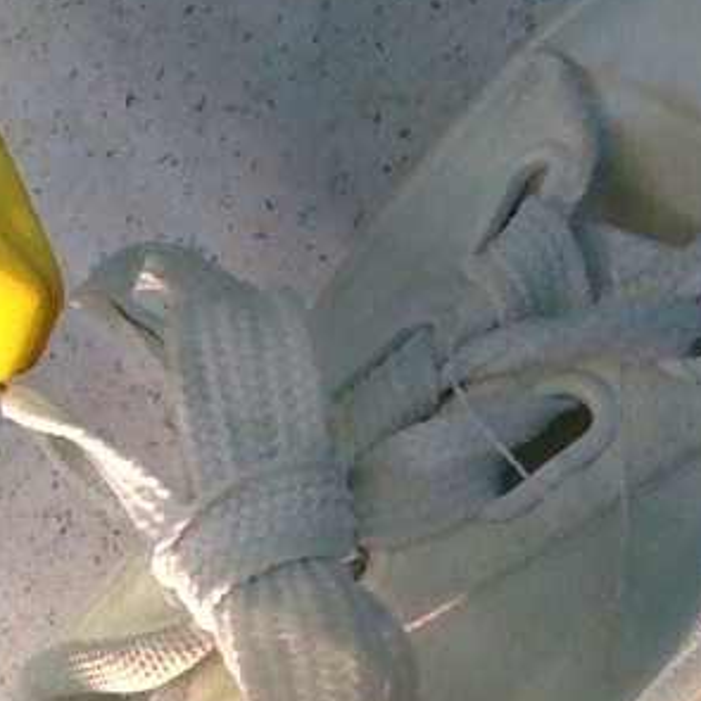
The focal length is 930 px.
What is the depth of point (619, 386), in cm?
11.7
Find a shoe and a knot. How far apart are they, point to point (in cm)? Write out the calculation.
Shoe: at (683, 329), depth ≈ 11.4 cm
Knot: at (286, 512), depth ≈ 10.6 cm
Difference in the image plane ≈ 5.3 cm
Depth difference = 11.4 - 10.6 = 0.8 cm
Straight-line distance = √(difference in the image plane² + depth difference²) = √(5.3² + 0.8²) = 5.4 cm
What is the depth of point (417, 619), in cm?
11.7
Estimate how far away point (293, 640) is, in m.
0.100
